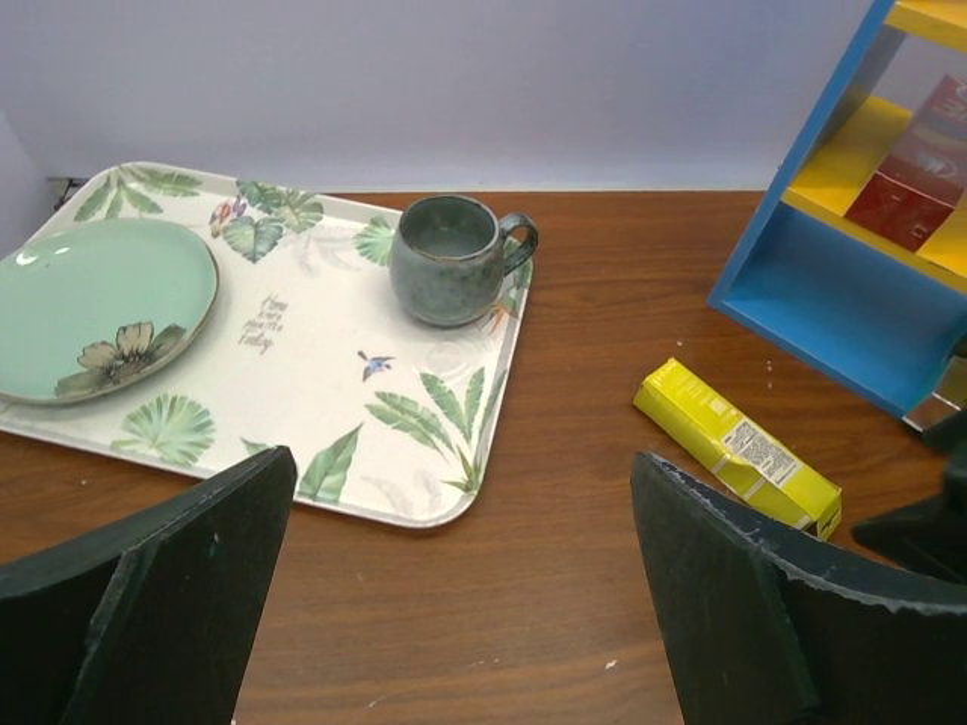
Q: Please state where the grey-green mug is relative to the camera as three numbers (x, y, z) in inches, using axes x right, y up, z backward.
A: -1.3, 3.1, -17.5
